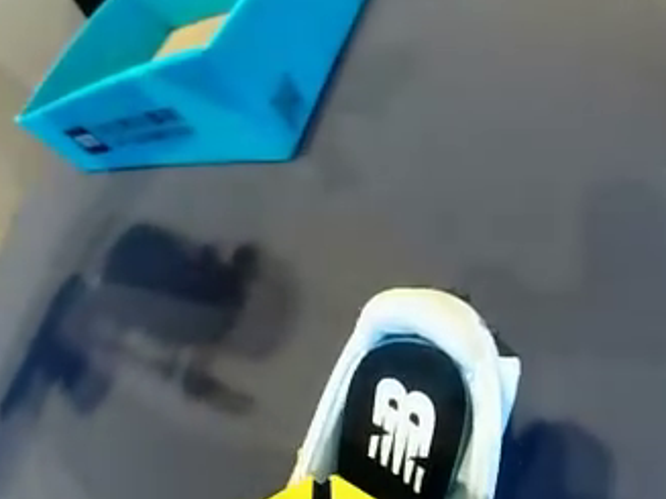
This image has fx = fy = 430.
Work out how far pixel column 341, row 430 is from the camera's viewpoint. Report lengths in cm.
19.3
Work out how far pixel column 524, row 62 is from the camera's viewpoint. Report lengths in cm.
34.6
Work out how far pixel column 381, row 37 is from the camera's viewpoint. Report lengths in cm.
42.7
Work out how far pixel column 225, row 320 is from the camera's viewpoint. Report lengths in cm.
33.7
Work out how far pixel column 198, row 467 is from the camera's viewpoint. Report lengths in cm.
28.8
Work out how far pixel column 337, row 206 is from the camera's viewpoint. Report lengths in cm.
34.5
